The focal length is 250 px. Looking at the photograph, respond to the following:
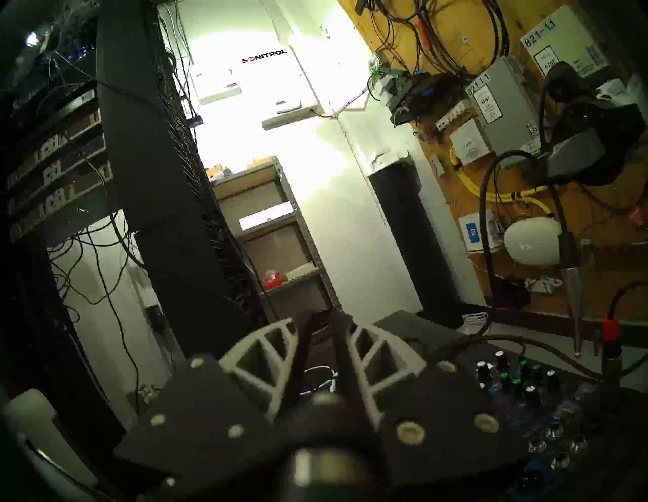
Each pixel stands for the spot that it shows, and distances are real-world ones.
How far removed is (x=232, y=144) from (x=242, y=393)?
1993mm

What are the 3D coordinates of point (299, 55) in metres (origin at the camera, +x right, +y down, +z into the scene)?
(-0.195, -1.632, 1.880)

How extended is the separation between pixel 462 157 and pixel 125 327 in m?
2.02

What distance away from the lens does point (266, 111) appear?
68.91 inches

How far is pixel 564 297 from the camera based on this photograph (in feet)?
3.07

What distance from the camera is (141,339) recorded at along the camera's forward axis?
51.77 inches

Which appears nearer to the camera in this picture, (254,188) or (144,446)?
(144,446)

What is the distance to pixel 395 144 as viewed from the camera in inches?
67.89

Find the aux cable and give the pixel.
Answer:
(575, 308)

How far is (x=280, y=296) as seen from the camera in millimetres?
1731

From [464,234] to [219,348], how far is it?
1.35 m

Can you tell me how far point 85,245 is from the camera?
1.06m

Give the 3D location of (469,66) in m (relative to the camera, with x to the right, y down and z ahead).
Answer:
(0.650, -0.814, 0.934)

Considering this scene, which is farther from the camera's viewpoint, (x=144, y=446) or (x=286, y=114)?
(x=286, y=114)

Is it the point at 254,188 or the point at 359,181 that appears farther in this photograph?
the point at 359,181

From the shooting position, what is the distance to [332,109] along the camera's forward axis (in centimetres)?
192.0

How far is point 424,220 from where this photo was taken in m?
1.71

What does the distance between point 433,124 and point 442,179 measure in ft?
1.05
